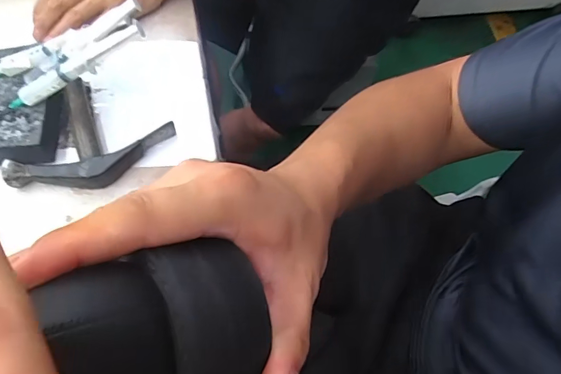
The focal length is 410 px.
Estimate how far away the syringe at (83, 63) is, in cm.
39.3
